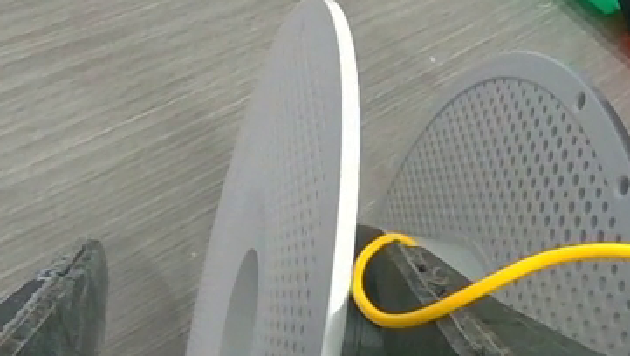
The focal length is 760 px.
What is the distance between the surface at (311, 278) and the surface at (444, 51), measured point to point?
37.9 centimeters
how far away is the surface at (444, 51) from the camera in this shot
49.2 centimeters
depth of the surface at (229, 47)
43.3 centimeters
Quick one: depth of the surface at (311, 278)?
13.6 centimeters
